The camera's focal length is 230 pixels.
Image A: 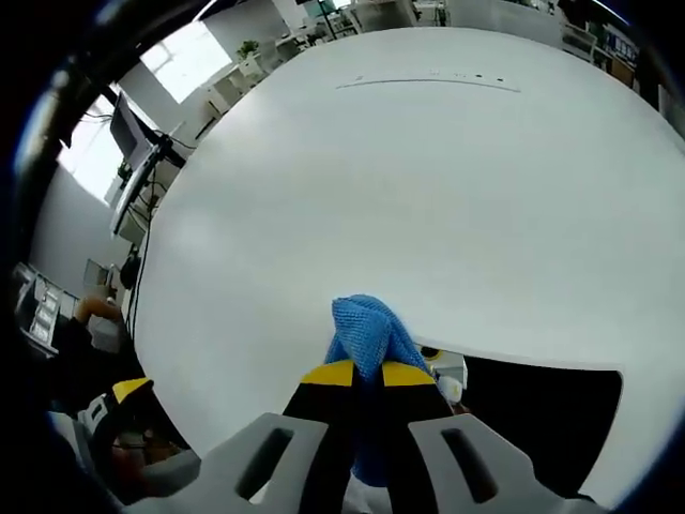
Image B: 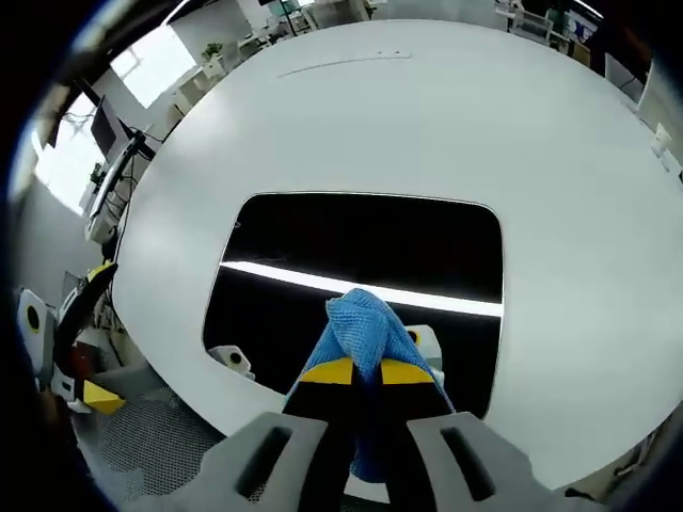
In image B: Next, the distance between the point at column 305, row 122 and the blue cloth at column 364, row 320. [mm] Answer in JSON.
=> {"result_mm": 263}
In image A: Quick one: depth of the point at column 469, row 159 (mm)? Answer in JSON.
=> {"result_mm": 176}
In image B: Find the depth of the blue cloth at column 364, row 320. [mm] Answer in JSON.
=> {"result_mm": 93}
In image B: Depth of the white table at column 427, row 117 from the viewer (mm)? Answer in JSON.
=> {"result_mm": 207}
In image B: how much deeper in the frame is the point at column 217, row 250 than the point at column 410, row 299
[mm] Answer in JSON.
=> {"result_mm": 61}
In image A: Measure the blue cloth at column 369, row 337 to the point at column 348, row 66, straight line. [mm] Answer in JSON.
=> {"result_mm": 542}
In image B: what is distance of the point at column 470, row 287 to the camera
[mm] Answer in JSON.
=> {"result_mm": 134}
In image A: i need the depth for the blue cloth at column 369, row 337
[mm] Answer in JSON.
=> {"result_mm": 93}
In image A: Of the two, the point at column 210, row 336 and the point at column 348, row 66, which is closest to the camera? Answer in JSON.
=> {"result": "point at column 210, row 336"}
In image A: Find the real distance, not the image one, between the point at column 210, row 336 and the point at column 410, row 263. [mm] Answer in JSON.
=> {"result_mm": 205}
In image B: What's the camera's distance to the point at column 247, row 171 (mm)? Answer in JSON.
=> {"result_mm": 235}
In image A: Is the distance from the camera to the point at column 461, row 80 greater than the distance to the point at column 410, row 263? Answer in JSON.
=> {"result": true}
